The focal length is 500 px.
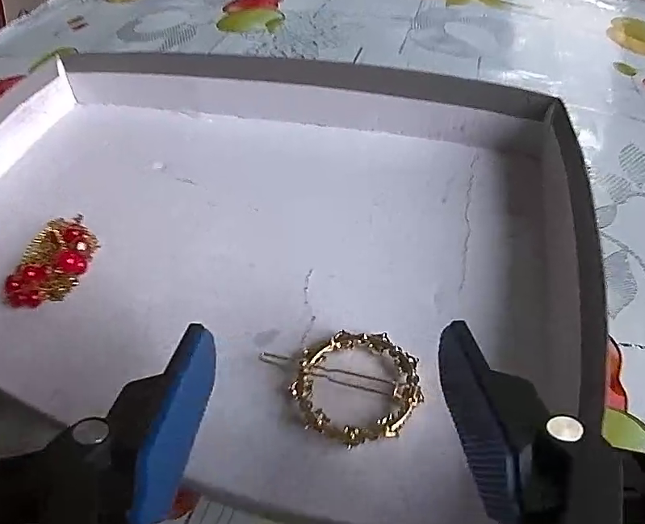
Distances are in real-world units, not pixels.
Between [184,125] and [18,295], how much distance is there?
0.132m

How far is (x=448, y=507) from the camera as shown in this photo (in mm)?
130

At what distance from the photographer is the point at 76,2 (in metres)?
0.455

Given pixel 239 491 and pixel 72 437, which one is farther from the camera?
pixel 239 491

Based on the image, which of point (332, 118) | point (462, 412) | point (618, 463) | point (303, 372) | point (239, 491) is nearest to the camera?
point (618, 463)

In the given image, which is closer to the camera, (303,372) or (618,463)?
(618,463)

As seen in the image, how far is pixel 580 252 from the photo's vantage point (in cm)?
15.7

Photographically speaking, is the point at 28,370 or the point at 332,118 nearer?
the point at 28,370

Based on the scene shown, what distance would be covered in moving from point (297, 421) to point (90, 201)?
0.151m

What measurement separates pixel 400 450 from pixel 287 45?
0.284 m

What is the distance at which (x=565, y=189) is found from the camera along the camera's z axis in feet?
0.596

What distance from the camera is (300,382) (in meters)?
0.154

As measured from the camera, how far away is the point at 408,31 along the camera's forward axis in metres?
0.334

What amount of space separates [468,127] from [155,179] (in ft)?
0.509

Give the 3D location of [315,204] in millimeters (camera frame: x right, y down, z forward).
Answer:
(-3, -25, 214)

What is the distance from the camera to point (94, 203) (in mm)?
224

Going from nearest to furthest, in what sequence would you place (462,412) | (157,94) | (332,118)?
(462,412) → (332,118) → (157,94)

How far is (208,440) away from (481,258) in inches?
4.75

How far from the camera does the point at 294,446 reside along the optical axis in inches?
5.74

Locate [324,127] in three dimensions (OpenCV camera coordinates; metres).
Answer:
(0.001, -0.069, 0.250)

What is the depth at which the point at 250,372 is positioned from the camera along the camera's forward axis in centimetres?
16.4

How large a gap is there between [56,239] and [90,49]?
9.70 inches

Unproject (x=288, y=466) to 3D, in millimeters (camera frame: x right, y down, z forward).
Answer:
(-10, 62, 142)
